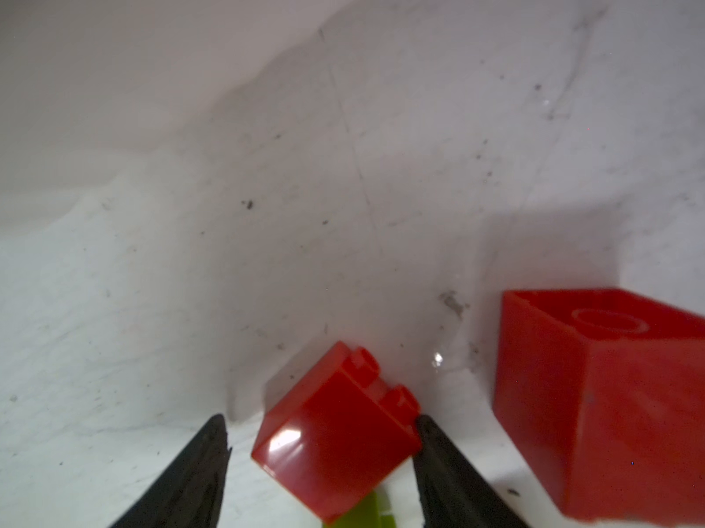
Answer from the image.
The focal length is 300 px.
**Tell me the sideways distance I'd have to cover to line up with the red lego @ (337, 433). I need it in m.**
Right 0.007 meters

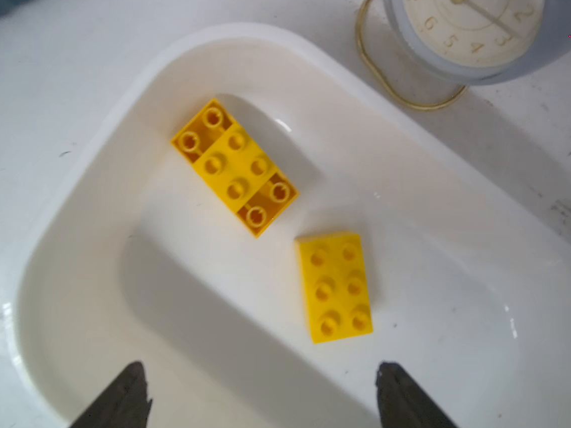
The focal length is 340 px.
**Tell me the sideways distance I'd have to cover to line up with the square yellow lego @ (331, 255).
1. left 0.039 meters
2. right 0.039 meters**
2

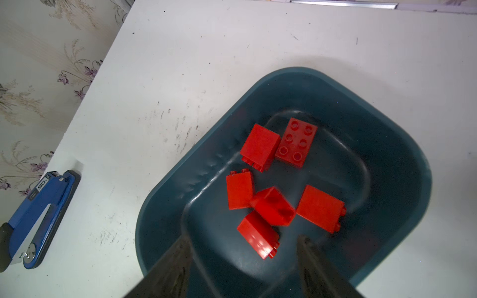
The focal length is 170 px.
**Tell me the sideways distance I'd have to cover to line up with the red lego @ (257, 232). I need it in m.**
Right 0.018 meters

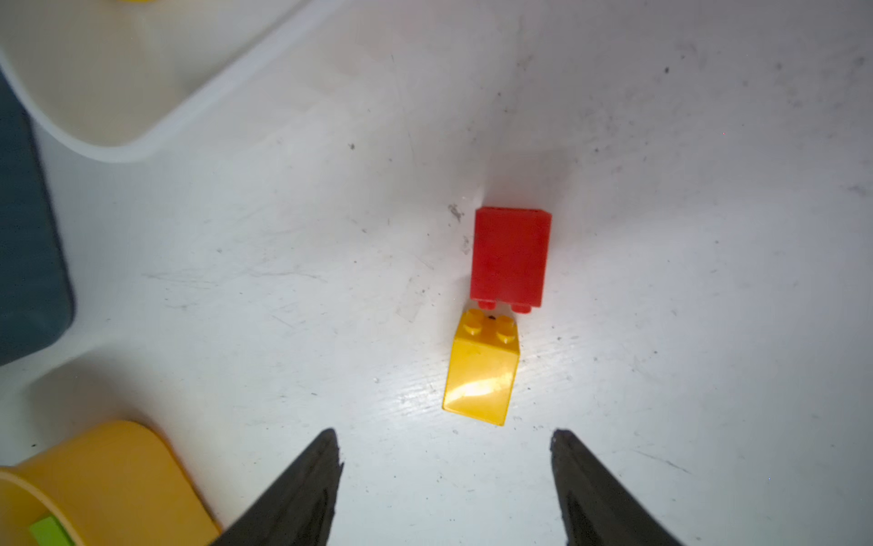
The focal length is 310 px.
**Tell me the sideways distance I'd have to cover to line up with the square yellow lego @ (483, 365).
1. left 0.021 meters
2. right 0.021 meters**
2

